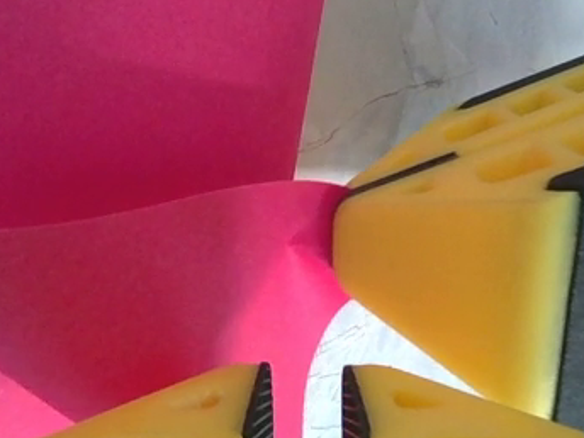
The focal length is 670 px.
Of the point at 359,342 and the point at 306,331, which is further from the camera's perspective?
the point at 359,342

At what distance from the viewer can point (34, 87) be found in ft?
0.291

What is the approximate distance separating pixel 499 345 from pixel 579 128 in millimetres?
35

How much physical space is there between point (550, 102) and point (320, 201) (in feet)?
0.149

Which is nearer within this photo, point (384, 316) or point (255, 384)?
point (255, 384)

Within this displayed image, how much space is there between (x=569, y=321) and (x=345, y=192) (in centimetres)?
4.4

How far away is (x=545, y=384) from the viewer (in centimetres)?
9.1

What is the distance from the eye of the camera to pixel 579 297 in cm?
8.6

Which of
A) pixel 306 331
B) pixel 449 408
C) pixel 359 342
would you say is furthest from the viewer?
pixel 359 342

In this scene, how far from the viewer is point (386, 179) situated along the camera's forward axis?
0.112 meters

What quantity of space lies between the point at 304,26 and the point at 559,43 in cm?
10.3

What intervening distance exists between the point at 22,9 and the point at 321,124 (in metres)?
0.063

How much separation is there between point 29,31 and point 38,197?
0.024m

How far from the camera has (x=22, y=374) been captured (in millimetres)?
101

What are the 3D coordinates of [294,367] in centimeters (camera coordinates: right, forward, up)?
(0.1, 14.7, -3.2)

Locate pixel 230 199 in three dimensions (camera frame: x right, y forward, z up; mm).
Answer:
(-10, 110, 3)

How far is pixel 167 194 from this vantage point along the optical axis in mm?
111

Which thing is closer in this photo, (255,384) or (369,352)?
(255,384)

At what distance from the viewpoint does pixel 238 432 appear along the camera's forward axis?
74 mm

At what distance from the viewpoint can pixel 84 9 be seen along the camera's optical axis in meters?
0.089

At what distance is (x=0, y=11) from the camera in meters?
0.082

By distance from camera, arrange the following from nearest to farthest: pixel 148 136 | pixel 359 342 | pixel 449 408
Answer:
pixel 449 408, pixel 148 136, pixel 359 342

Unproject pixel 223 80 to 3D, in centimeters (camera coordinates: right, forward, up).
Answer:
(-1.1, 11.0, 2.3)
